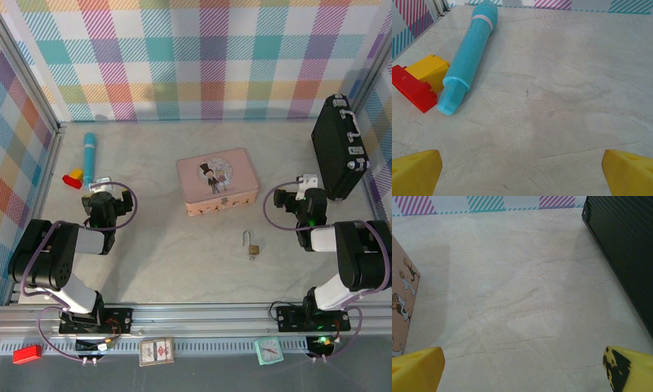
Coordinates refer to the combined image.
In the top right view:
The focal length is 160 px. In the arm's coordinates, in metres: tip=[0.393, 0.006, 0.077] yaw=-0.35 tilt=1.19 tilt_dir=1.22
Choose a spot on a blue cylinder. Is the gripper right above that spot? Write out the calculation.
Blue cylinder: pixel (467, 61)
Where the gripper would land: (521, 185)
Gap right in the image ≈ -0.067 m
Gap up in the image ≈ 0.134 m
Image right, in the arm's axes = (cos(yaw), sin(yaw)) = (cos(-0.35), sin(-0.35)) = (0.939, -0.343)
Image up, in the arm's axes = (-sin(yaw), cos(yaw)) = (0.343, 0.939)
Move = gap right × image right + gap up × image up = -0.067 × (0.939, -0.343) + 0.134 × (0.343, 0.939) = (-0.017, 0.149) m
New position = tip + move = (0.393, 0.006) + (-0.017, 0.149) = (0.376, 0.155) m
Length of the move = √((-0.017)² + 0.149²) = 0.150 m
Lined up (within 0.02 m)? 0.150 ≥ 0.02, so no
